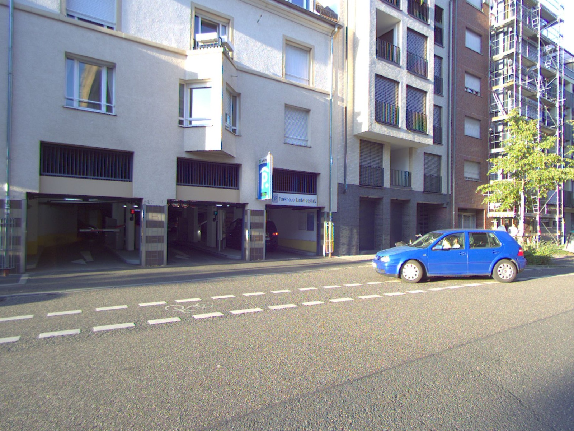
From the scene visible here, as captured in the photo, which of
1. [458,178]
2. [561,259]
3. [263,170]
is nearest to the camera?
[263,170]

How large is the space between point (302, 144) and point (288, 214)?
15.7ft

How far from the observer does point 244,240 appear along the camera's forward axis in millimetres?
14381

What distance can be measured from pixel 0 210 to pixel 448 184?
21745 mm

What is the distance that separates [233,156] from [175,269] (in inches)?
193

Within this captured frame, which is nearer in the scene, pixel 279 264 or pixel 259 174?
pixel 279 264

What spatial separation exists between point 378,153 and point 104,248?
1439 cm

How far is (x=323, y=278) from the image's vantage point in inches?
390

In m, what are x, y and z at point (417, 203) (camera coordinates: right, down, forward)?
(8.73, -0.77, 23.46)

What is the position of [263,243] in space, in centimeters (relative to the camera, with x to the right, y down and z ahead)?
(-114, 134, 1758)

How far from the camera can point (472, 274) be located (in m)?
10.5

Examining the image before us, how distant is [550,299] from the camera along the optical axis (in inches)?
272

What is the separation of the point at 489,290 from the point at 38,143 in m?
12.9

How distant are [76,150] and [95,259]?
13.9ft

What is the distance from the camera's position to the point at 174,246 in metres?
18.7

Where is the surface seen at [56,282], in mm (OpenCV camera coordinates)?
(-5758, 1619, 8917)

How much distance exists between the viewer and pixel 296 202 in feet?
52.1

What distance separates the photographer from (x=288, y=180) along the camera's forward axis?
52.0ft

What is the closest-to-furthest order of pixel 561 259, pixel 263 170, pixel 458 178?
pixel 263 170
pixel 561 259
pixel 458 178

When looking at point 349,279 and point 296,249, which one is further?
point 296,249

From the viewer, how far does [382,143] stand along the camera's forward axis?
18.8 metres

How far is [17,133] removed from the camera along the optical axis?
10.3 meters

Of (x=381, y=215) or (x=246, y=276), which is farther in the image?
(x=381, y=215)
